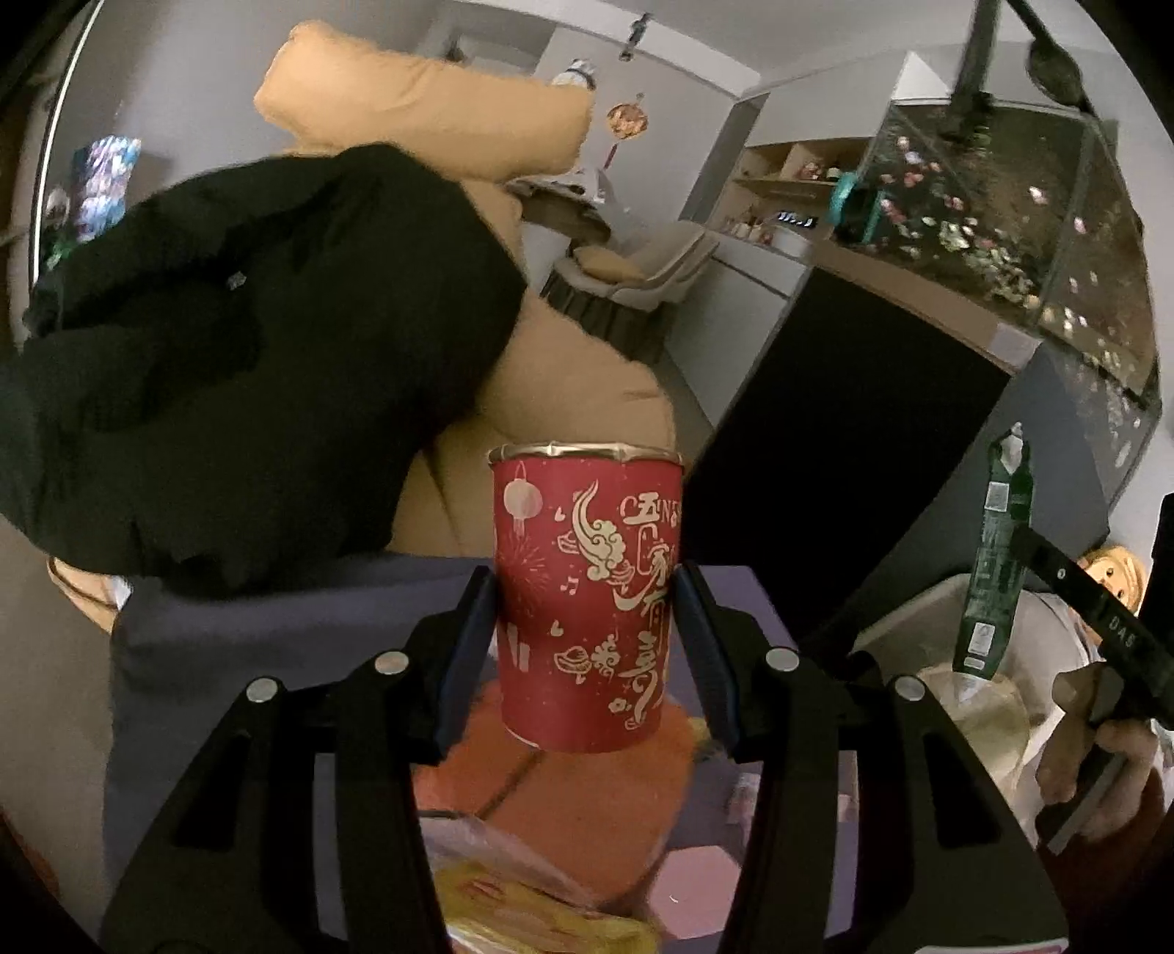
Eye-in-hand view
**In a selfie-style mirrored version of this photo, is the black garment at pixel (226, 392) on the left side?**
No.

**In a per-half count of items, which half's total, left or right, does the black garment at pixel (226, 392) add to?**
Left.

